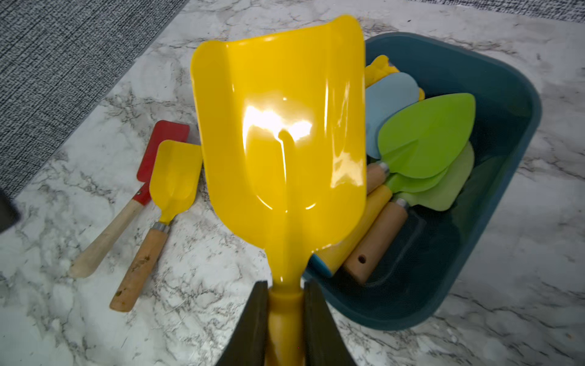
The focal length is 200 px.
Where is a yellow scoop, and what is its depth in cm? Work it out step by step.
Position in the image: (279, 87)
Opposite edges: (213, 205), (364, 183)
Apparent size = √((364 − 213)² + (205 − 183)²) = 153 px
Actual size ≈ 7.7 cm
Depth = focal length × actual size ÷ apparent size = 200 × 7.7 ÷ 153 = 10.1 cm
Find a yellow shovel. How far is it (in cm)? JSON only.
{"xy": [177, 163], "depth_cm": 27.1}
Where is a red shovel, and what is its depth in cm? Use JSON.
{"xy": [167, 130], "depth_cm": 30.1}
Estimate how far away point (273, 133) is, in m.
0.10
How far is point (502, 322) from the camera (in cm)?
17.2
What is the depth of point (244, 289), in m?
0.22
